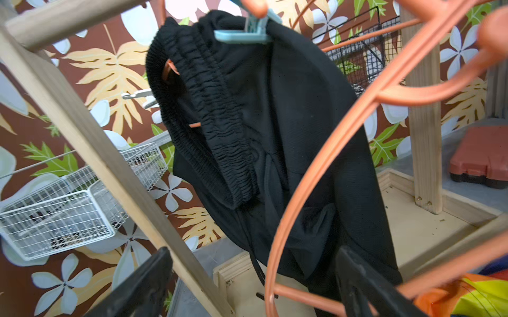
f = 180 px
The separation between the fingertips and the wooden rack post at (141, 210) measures 22.1 cm.
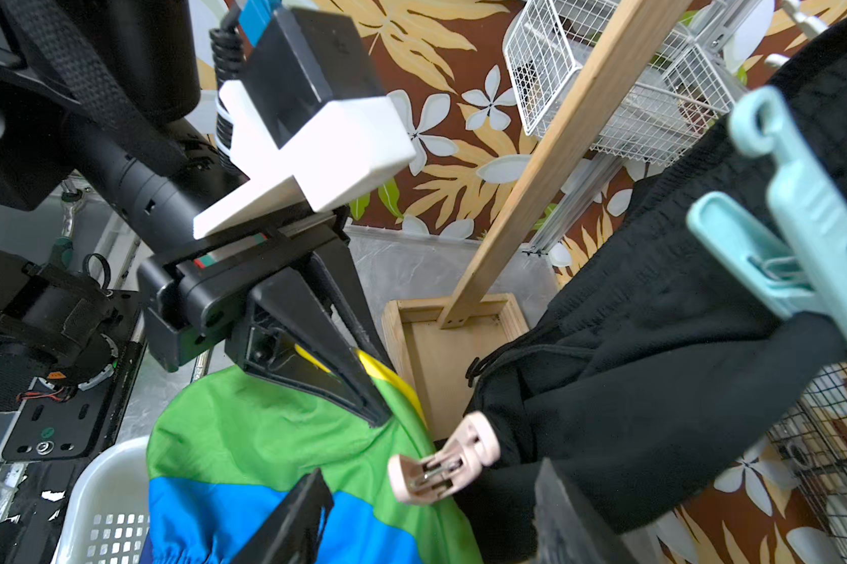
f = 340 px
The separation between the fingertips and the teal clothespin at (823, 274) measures 10.9 cm.
